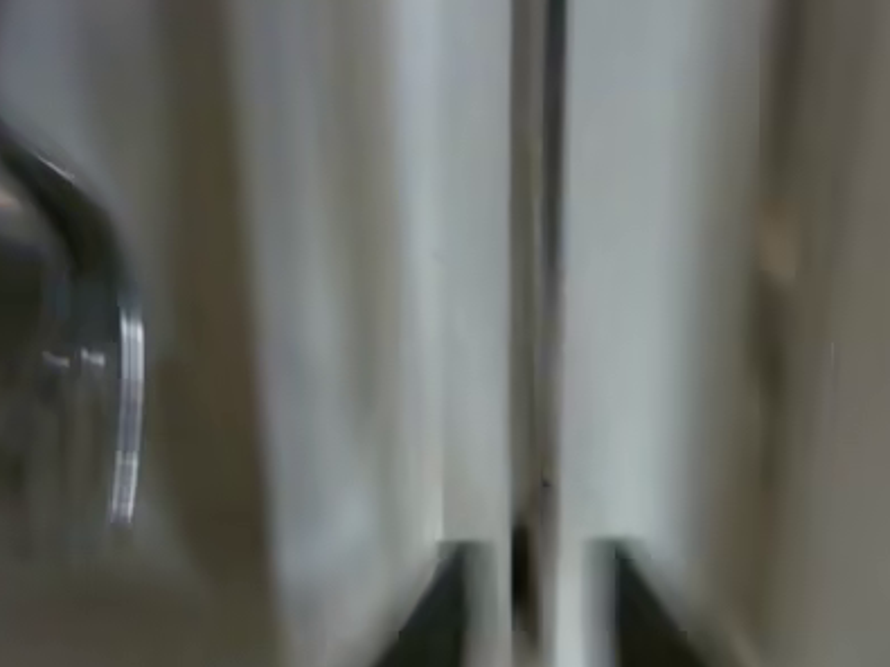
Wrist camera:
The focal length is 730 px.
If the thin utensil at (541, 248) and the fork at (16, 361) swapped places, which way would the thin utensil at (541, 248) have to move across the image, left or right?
left
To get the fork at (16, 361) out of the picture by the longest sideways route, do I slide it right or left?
right
